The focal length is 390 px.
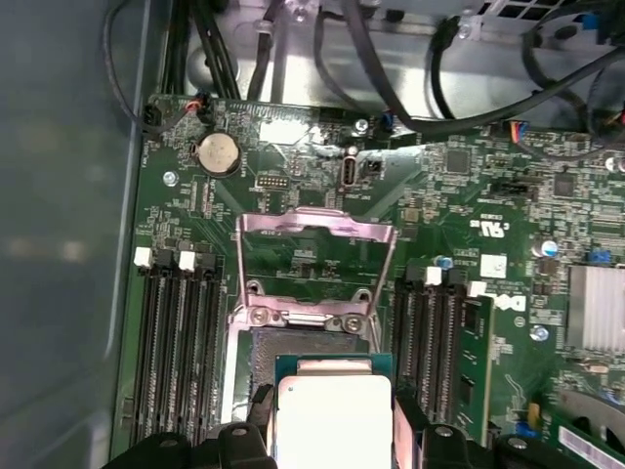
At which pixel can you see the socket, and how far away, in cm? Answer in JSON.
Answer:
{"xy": [294, 344], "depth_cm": 19.2}

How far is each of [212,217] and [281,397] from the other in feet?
0.316

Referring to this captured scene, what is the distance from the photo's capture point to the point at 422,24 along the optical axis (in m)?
0.218

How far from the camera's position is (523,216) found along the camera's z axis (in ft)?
0.663

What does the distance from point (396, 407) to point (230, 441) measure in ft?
0.218

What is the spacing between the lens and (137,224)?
19.5 cm

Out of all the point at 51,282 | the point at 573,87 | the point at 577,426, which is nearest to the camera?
the point at 51,282

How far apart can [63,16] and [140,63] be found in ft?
0.203

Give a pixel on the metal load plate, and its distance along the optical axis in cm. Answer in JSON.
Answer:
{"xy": [314, 239], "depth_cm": 19.8}

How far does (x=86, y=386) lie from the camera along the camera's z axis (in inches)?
6.58

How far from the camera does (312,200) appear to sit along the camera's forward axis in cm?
19.9

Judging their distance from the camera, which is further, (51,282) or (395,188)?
(395,188)

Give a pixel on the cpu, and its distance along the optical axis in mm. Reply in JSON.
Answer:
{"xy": [334, 415], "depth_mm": 143}

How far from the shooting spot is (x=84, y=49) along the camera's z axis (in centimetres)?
14.4

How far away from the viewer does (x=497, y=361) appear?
0.199m

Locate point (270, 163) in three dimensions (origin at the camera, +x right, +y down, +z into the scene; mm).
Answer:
(-21, -39, 199)

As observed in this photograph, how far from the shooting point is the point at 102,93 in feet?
0.521

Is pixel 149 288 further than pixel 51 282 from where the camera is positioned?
Yes

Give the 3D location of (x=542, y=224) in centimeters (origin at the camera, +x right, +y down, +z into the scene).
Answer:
(12.2, -0.8, 20.2)

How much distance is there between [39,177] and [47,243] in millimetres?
23
